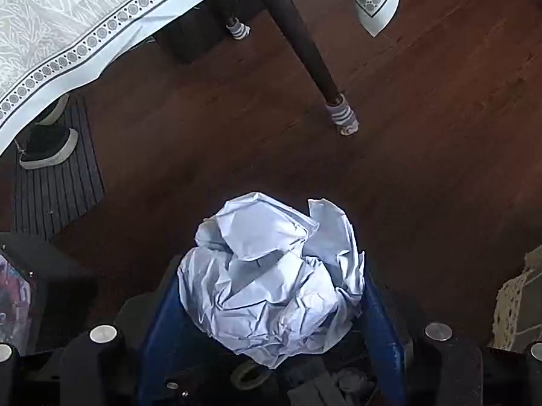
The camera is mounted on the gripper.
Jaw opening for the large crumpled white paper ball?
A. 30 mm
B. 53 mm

B

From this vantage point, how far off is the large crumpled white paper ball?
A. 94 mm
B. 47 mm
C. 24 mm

A

